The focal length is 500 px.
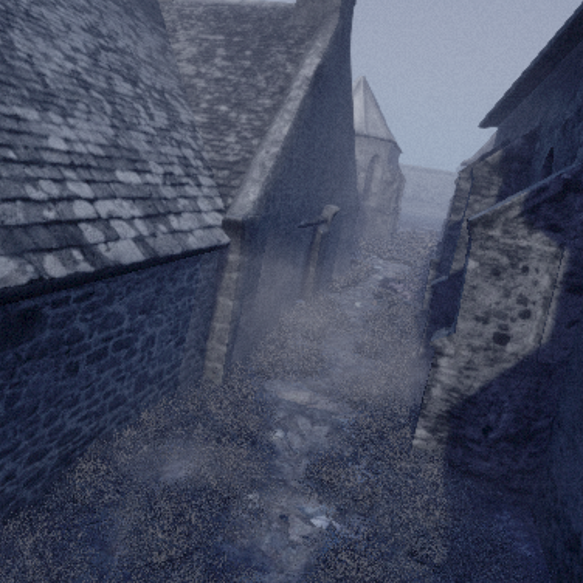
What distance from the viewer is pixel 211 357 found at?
30.5ft

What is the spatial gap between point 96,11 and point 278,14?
5.79 m

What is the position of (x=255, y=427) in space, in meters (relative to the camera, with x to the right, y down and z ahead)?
(-0.54, 2.00, 7.77)

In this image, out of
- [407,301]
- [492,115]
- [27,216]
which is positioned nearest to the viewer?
[27,216]

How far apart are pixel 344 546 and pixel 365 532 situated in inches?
11.5

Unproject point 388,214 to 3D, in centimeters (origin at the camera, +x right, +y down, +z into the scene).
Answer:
(731, -591, 3677)

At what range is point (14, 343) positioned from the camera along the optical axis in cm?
475

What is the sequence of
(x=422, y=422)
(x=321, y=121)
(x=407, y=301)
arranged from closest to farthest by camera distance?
(x=422, y=422) → (x=321, y=121) → (x=407, y=301)

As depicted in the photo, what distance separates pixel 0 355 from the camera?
4631 millimetres

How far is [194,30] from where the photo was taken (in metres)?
13.5

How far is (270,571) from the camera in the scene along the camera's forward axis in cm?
565

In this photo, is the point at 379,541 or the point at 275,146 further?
the point at 275,146

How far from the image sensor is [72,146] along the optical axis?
628 cm

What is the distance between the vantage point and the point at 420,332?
47.2ft

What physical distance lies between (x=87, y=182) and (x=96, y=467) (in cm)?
352

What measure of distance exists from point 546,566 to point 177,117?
383 inches

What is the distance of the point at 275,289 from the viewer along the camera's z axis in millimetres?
11928

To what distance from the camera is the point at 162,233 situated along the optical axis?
22.6ft

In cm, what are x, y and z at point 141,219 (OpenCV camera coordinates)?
(-202, -100, 668)

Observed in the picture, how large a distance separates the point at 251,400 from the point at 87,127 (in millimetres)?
5074

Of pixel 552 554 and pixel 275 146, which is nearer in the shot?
pixel 552 554

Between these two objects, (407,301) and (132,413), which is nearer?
(132,413)

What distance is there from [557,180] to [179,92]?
8.43 m
